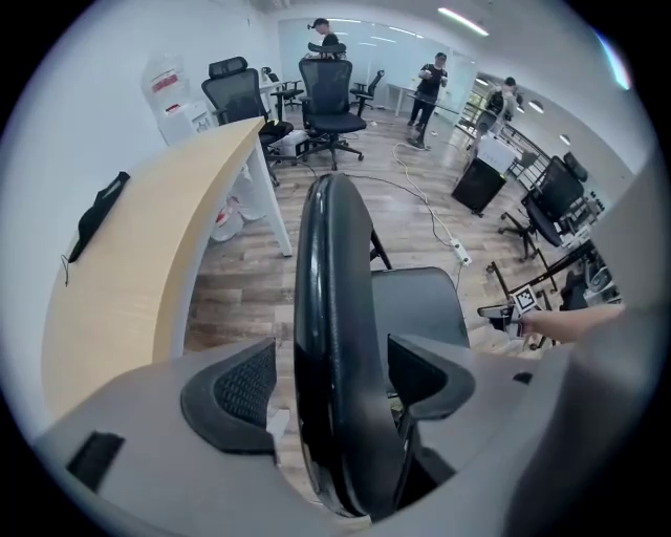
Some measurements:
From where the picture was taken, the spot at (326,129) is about 114.7 centimetres away.
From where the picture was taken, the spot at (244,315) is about 82.3 centimetres away.
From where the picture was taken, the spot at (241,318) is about 81.3 centimetres away.
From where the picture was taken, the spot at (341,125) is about 116.3 centimetres away.
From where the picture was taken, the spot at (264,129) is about 105.7 centimetres away.
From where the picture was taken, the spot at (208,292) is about 86.8 centimetres away.
